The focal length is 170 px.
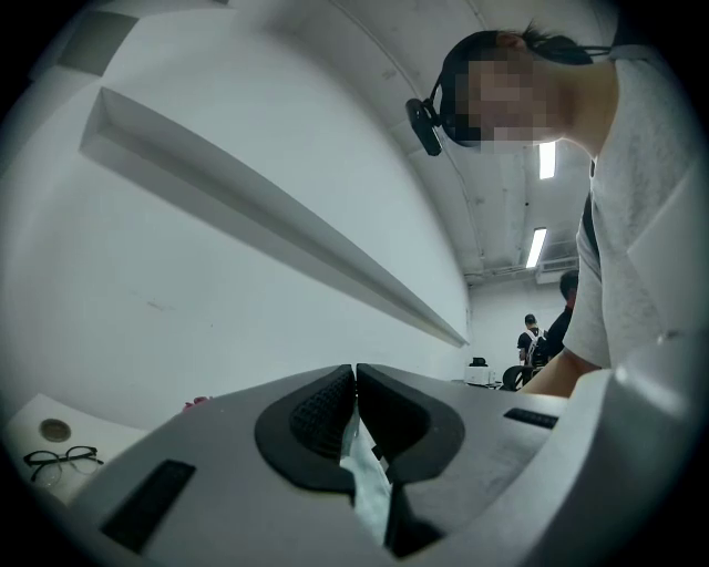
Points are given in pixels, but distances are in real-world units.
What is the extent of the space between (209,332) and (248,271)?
0.233 metres

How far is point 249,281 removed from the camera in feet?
1.691

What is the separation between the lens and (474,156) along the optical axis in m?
1.548

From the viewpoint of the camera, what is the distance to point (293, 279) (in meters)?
0.643

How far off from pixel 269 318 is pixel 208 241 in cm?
32.8

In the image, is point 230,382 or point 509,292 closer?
point 230,382

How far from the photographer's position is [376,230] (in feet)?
2.780

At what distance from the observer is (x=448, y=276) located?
2143 millimetres

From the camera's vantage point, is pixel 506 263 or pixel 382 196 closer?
pixel 382 196

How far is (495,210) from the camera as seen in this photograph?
7.110 ft

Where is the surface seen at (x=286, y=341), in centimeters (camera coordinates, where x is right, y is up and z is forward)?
(-25.3, -21.9, 58.3)

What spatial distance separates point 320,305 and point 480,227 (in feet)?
10.765

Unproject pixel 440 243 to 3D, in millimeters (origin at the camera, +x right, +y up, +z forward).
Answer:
(1147, 537, 2048)

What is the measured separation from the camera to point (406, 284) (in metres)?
1.028

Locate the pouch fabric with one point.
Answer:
(365,475)

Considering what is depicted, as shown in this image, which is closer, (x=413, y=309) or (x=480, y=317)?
(x=413, y=309)

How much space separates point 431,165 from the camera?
1674 millimetres

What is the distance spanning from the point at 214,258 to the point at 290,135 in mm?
541
